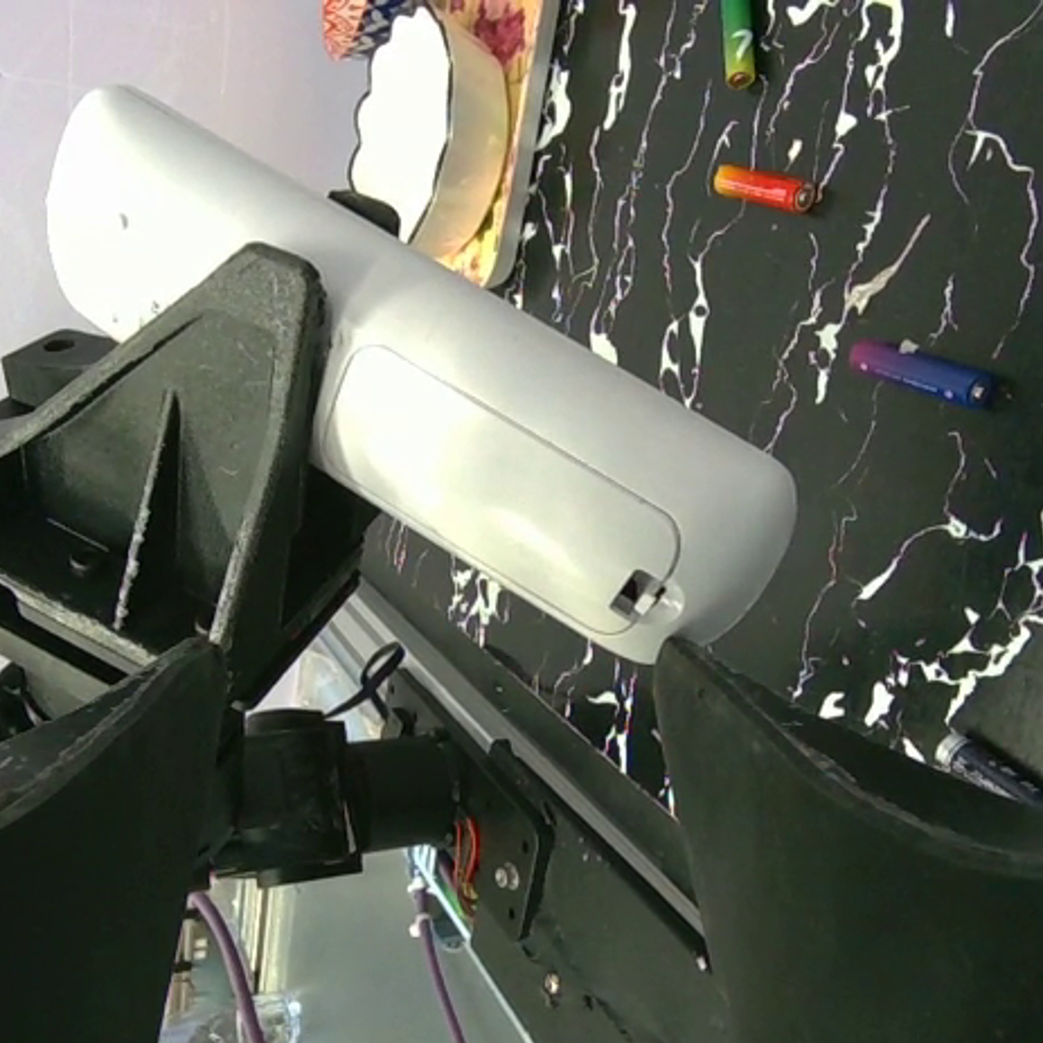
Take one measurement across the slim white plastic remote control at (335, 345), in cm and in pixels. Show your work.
True size ≈ 13.9 cm
Endpoints: (52, 179), (759, 594)
Size in the image = sqrt((759 - 52)^2 + (594 - 179)^2) = 820 px
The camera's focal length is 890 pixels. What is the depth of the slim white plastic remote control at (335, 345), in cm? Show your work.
Distance from the camera = focal length * true size / size in the image = 890 * 13.9 / 820 = 15.1 cm
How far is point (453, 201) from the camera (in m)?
0.473
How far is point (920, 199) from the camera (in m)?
0.266
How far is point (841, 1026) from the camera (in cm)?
8.0
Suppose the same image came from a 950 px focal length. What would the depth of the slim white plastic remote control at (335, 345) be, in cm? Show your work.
Distance from the camera = focal length * true size / size in the image = 950 * 13.9 / 820 = 16.1 cm
